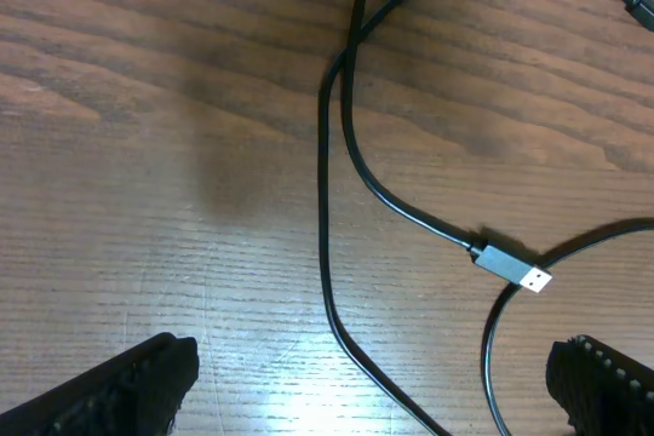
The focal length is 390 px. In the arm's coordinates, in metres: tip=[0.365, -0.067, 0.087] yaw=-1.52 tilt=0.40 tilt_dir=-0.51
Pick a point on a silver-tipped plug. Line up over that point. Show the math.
Silver-tipped plug: pixel (516, 269)
Where the gripper would land: (328, 267)
Error right in the picture ≈ 0.093 m
Error up in the picture ≈ -0.003 m
Picture right, in the arm's axes = (cos(yaw), sin(yaw)) = (cos(-1.52), sin(-1.52)) = (0.051, -0.999)
Picture up, in the arm's axes = (-sin(yaw), cos(yaw)) = (0.999, 0.051)
Move = error right × picture right + error up × picture up = 0.093 × (0.051, -0.999) + (-0.003) × (0.999, 0.051) = (0.002, -0.093) m
New position = tip + move = (0.365, -0.067) + (0.002, -0.093) = (0.367, -0.160) m
Length of the move = √(0.002² + (-0.093)²) = 0.093 m
Lined up already (within 0.02 m)? 0.093 ≥ 0.02, so no
